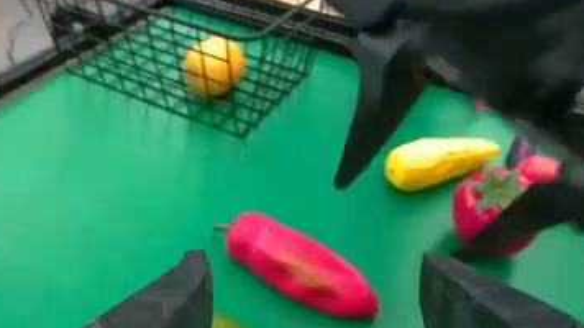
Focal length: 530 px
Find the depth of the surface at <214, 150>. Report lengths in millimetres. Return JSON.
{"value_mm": 506}

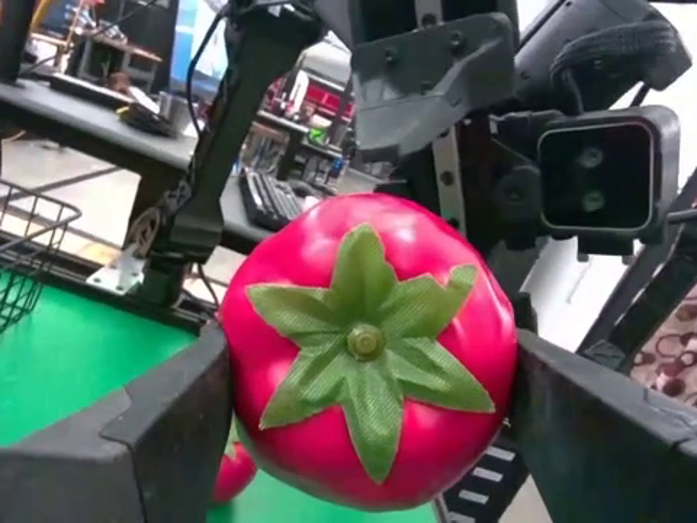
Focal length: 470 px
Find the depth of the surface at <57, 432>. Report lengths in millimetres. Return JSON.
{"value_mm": 59}

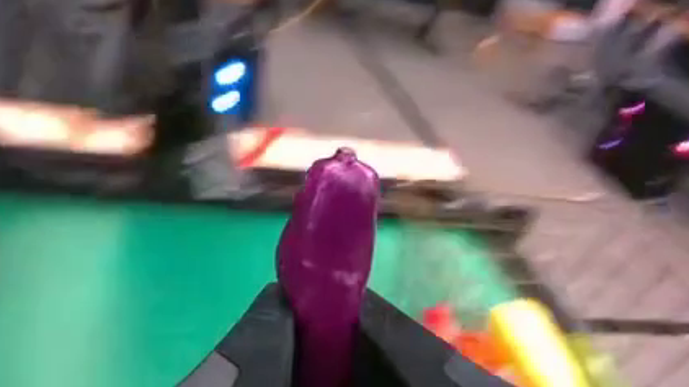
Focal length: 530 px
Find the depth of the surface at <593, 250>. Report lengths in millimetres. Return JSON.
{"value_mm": 2510}

